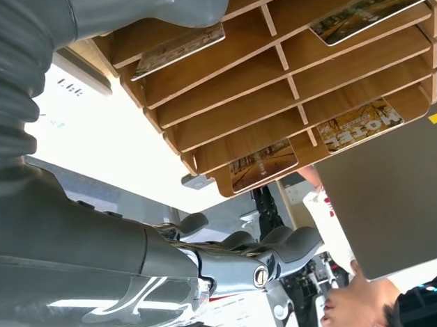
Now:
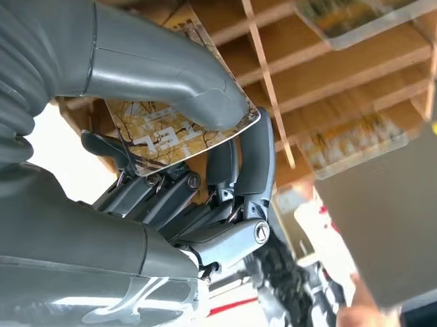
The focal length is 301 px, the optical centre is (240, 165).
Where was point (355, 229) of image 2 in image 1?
[351, 206]
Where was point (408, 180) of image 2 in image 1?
[402, 162]
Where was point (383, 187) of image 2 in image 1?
[379, 168]
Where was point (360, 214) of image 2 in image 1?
[357, 192]
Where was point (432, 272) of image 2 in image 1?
[418, 243]
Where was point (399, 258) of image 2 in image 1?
[389, 231]
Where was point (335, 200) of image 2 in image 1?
[334, 179]
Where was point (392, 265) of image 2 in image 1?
[382, 237]
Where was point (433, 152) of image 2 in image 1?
[428, 137]
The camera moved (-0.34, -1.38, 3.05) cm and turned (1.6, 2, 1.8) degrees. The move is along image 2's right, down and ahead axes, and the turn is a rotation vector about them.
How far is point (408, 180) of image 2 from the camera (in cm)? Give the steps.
Same point in image 1: (402, 162)
Lens distortion: small
Corrected for the turn = (402, 162) rotated by (-1.6, -2, -1.8) degrees = (389, 166)
Disparity in x = 389 - 408 = -19 px
Pixels from centre = 389 - 240 = 149 px
Depth = (focal length * move right - pixels from centre * move ahead) / disparity = (301 * (-0.34) - 149 * 3.05) / (-19) = (-102.34 - 454.45) / (-19) = -556.79 / (-19) = 29.3 cm
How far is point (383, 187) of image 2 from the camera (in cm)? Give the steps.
Same point in image 1: (379, 168)
Lens distortion: small
Corrected for the turn = (379, 168) rotated by (-1.6, -2, -1.8) degrees = (367, 172)
Disparity in x = 367 - 383 = -16 px
Pixels from centre = 367 - 240 = 127 px
Depth = (focal length * move right - pixels from centre * move ahead) / disparity = (301 * (-0.34) - 127 * 3.05) / (-16) = (-102.34 - 387.35) / (-16) = -489.69 / (-16) = 30.6 cm
